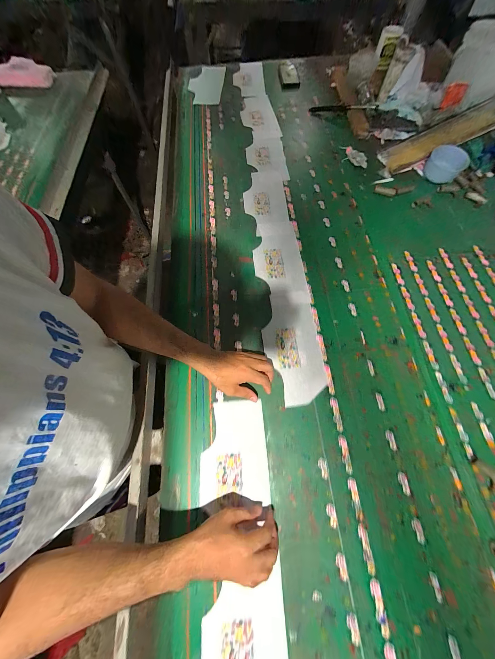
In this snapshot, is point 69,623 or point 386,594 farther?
point 386,594

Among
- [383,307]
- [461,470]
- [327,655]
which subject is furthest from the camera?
[383,307]

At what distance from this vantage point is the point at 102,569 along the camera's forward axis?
11.79 inches

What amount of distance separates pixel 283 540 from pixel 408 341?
0.504 m

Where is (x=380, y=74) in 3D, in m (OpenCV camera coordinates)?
(0.644, -1.232, 1.063)

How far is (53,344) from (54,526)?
0.241 m

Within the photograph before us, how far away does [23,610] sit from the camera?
0.256 meters

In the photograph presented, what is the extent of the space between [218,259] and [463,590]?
0.839m

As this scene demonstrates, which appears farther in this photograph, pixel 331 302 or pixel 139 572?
pixel 331 302

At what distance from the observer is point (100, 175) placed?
147.8 cm

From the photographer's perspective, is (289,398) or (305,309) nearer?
(289,398)

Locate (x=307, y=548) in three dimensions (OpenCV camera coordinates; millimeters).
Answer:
(109, 397, 399)

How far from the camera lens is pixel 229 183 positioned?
79.9cm

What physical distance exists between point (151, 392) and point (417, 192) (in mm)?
1006

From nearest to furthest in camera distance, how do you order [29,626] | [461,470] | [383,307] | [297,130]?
[29,626], [461,470], [383,307], [297,130]

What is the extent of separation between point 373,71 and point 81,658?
118.32 inches

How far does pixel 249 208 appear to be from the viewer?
72.1 centimetres

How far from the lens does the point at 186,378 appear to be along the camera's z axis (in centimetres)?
51.1

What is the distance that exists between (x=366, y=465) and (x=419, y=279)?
500 millimetres

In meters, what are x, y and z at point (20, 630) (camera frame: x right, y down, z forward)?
(-0.254, 0.338, 0.246)

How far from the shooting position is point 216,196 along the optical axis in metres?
0.752

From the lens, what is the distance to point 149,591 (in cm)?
30.5

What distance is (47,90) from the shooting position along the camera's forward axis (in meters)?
1.219
